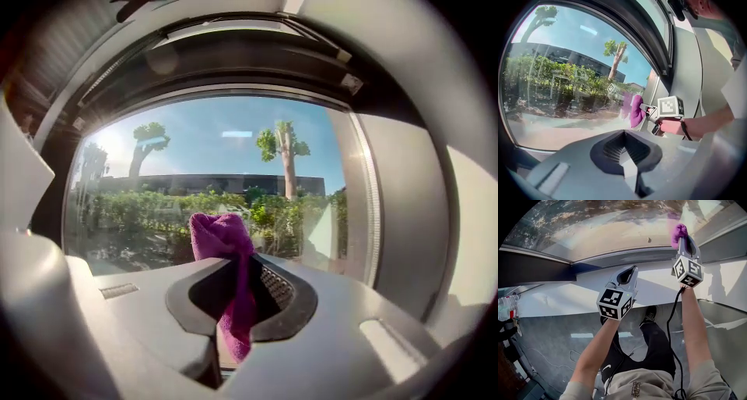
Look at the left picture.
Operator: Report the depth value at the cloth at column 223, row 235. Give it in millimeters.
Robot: 106 mm
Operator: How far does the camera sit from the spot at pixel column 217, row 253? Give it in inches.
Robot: 3.9 in
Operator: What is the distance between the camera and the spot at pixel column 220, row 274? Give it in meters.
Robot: 0.075 m
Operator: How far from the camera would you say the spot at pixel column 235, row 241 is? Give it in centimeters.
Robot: 10.5 cm
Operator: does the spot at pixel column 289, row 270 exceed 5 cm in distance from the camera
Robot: Yes
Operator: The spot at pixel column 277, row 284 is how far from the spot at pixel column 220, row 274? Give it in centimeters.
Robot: 4.1 cm
